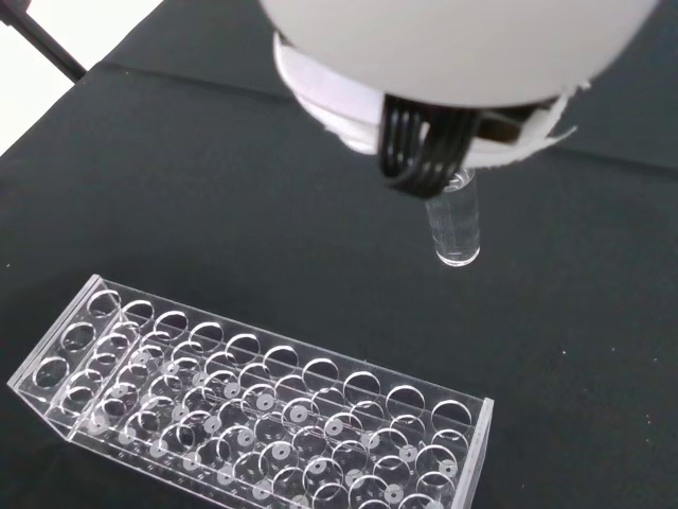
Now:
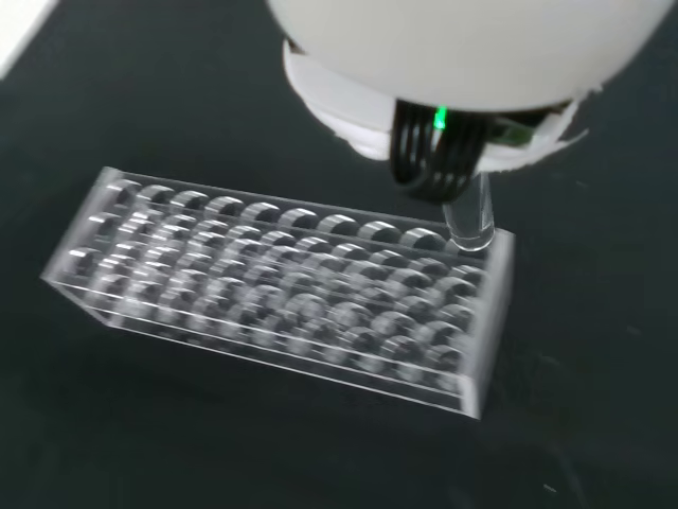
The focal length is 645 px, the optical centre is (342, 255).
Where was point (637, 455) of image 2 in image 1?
out of view
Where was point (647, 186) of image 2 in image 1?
[631, 370]
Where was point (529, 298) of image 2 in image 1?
[506, 473]
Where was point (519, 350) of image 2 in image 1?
out of view
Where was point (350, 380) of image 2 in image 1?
out of view
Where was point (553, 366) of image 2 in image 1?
out of view
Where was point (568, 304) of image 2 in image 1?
[545, 486]
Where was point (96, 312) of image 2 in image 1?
[52, 425]
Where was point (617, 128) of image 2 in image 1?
[603, 308]
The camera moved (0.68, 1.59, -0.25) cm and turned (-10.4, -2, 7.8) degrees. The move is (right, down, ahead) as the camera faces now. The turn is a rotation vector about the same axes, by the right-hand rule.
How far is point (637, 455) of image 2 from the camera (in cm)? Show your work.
Match in image 1: out of view, so can't triangulate
Depth ≈ 33.3 cm
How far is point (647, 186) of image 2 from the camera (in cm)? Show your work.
Match in image 1: (631, 370)
Lens distortion: small
Without the rotation = (631, 370) rotated by (10.4, 2, -7.8) degrees = (660, 211)
Shift in y = 211 − 186 = 25 px
Pixels from centre = 211 − 255 = -44 px
Depth = (focal length × move down − pixels from centre × move ahead) / shift = (645 × 1.59 − (-44) × (-0.25)) / 25 = (1025.55 − 11) / 25 = 1014.55 / 25 = 40.6 cm
